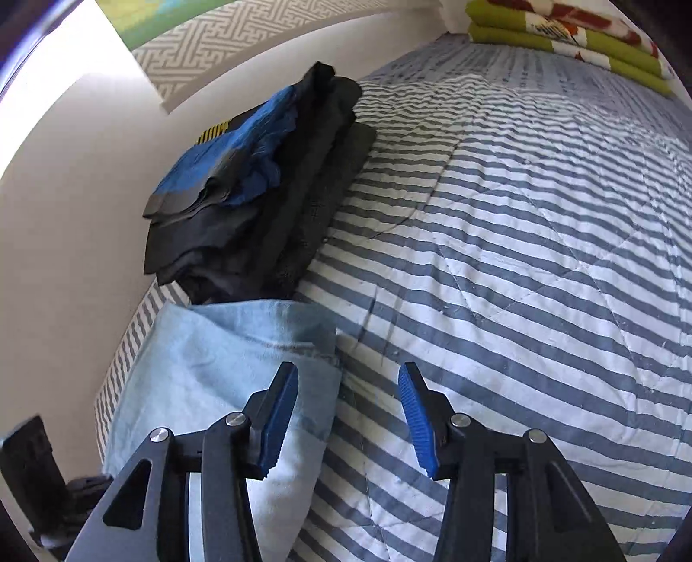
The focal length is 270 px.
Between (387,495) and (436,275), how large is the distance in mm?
162

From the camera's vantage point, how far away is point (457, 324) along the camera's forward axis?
0.17m

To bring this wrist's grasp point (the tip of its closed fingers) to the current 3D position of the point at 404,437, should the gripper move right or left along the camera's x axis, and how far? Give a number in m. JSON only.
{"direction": "right", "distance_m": 0.035}

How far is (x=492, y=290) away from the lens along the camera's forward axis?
17.3cm

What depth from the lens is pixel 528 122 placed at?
0.24 meters

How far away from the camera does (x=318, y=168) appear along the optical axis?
0.761ft

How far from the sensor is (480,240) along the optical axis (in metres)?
0.20

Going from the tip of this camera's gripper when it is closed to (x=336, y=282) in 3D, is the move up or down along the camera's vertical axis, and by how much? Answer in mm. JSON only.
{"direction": "up", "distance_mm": 49}

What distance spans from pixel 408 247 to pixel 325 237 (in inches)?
3.47

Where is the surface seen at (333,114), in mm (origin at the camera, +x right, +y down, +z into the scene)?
(-14, -192, 232)

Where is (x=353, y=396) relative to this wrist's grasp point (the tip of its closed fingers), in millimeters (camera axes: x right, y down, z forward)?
(3, 34, 49)

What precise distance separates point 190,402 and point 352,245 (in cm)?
19.9

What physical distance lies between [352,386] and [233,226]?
6.00 inches

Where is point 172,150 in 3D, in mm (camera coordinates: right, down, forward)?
(-315, -265, 349)

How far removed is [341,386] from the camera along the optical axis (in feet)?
0.61

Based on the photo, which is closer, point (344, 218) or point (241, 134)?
point (241, 134)

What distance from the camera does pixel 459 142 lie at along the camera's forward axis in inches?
10.50

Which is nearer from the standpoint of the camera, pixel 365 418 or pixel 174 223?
pixel 365 418

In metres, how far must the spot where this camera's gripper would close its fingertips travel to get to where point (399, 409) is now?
0.06

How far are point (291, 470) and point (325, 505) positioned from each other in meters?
0.05

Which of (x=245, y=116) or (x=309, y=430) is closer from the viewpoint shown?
(x=309, y=430)

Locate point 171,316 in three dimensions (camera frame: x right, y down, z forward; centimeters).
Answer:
(-18.1, 2.0, 23.1)

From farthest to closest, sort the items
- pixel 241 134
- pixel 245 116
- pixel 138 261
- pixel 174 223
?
pixel 138 261 > pixel 245 116 > pixel 174 223 > pixel 241 134

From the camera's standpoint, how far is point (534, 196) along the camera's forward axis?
0.628 feet

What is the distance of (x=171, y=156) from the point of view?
1.160 feet

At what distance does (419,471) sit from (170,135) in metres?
0.57

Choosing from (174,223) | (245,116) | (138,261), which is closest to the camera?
(174,223)
